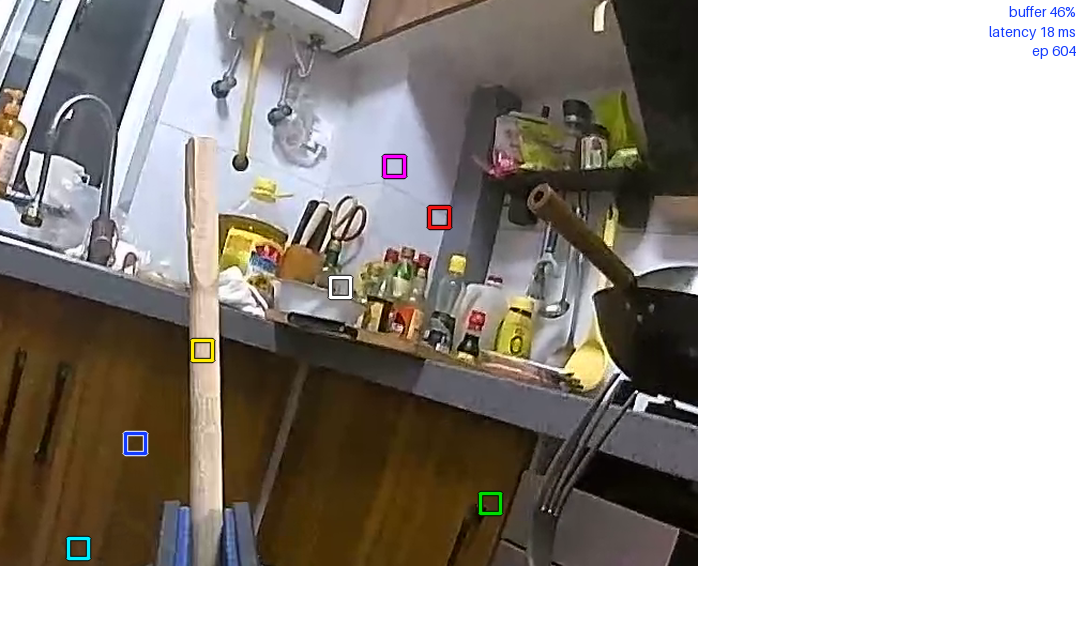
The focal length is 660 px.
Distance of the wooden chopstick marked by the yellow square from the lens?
around 13.3cm
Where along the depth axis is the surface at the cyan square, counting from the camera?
around 86.2cm
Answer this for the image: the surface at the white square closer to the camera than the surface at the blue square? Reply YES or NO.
NO
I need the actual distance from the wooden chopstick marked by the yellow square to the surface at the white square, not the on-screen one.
around 135.1cm
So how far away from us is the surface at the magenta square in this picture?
around 153.9cm
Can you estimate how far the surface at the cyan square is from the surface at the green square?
around 60.6cm
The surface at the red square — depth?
around 160.6cm
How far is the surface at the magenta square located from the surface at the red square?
around 17.2cm
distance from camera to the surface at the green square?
around 67.8cm
